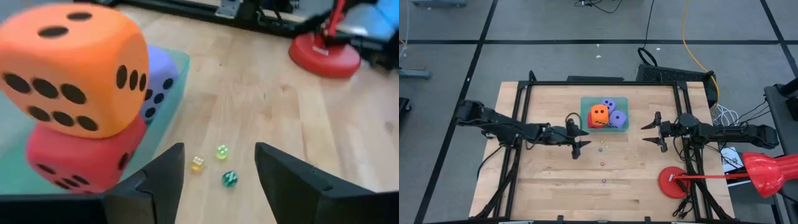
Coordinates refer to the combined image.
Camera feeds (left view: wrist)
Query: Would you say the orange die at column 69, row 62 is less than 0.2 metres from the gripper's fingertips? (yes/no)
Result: Yes.
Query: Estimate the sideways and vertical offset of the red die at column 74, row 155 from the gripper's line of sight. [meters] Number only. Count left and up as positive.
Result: [+0.108, -0.027]
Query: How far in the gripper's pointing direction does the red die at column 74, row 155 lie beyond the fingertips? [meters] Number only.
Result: 0.038
